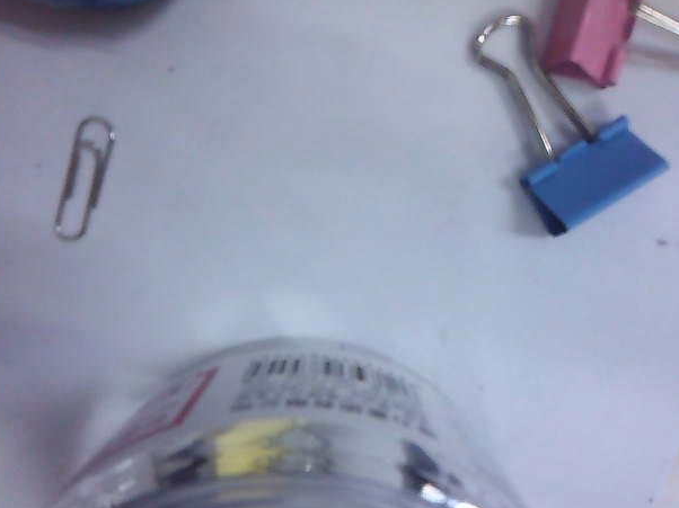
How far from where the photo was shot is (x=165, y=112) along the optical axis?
11.4 centimetres

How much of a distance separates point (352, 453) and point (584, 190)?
0.07 meters

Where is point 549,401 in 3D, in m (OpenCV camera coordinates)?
(0.051, 0.036, 0.123)

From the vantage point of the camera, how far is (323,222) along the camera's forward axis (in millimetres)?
117

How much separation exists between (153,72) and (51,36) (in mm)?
23

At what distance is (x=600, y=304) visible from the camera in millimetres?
121

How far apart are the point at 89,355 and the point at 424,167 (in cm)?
8.8

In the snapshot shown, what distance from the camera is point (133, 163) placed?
11.5 cm

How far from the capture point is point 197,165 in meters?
0.12

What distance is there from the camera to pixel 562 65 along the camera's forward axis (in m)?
0.11

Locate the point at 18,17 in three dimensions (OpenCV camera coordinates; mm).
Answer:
(-69, -51, 112)

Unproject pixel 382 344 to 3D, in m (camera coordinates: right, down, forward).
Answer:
(0.010, 0.021, 0.121)

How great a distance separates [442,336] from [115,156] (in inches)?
3.34

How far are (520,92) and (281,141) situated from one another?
0.06 metres

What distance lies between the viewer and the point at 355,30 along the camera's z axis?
11.3 cm

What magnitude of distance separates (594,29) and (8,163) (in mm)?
129

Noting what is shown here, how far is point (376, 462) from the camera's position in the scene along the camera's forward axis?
0.08m

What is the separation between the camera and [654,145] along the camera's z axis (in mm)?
117
